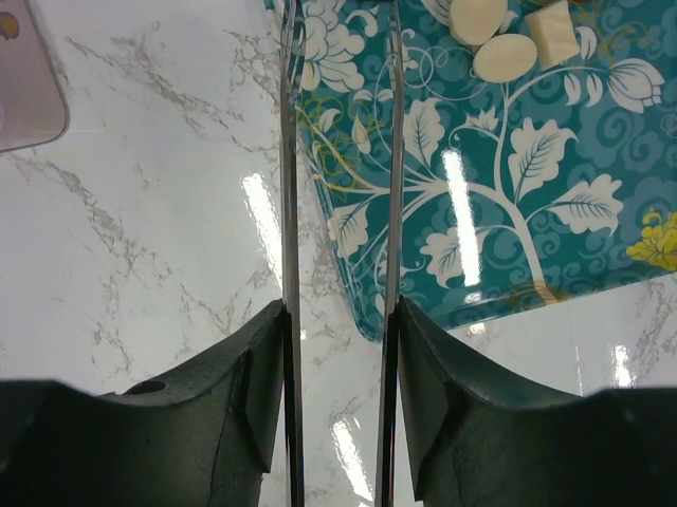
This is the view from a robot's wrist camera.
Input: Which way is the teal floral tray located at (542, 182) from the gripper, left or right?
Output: right
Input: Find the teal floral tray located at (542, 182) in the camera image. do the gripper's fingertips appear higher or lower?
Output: In the camera image, the gripper's fingertips appear lower than the teal floral tray located at (542, 182).
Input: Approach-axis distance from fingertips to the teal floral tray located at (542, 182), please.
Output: Roughly 0.147 meters ahead of the tips.
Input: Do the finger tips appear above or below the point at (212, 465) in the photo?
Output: The finger tips appear above the point at (212, 465) in the photo.
